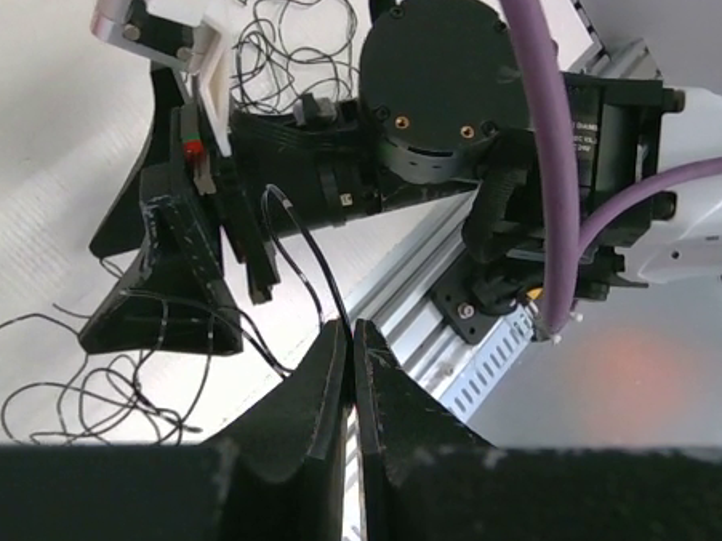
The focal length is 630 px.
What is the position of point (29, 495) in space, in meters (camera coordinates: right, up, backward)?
(-0.017, -0.011, -0.032)

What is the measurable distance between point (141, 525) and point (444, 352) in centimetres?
54.2

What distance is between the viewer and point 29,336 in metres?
0.397

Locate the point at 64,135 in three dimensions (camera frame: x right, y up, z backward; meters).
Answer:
(-0.194, 0.089, -0.407)

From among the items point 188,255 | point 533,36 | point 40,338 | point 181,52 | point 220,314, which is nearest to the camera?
point 533,36

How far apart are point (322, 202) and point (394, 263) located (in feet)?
0.871

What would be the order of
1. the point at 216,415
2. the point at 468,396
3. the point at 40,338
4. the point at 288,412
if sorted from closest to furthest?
the point at 288,412, the point at 40,338, the point at 216,415, the point at 468,396

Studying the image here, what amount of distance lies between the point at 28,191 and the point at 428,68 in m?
0.303

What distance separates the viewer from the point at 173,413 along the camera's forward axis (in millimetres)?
442

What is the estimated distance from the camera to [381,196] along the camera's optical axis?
28.3cm

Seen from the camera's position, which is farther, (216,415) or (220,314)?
(216,415)

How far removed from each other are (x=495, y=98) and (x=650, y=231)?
0.116 m

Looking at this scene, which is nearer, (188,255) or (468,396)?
(188,255)

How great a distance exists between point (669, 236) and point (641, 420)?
48.2 cm

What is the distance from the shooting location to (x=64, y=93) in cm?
40.7

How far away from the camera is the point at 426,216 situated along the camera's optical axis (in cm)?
55.5

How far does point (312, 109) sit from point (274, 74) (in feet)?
0.723

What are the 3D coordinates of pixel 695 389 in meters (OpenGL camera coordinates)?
(0.394, -0.140, -0.740)

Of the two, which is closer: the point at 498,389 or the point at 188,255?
the point at 188,255

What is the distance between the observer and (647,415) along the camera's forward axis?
0.696 metres

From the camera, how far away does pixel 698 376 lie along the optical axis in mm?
741

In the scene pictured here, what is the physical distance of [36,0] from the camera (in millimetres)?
398

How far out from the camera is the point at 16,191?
0.393 m
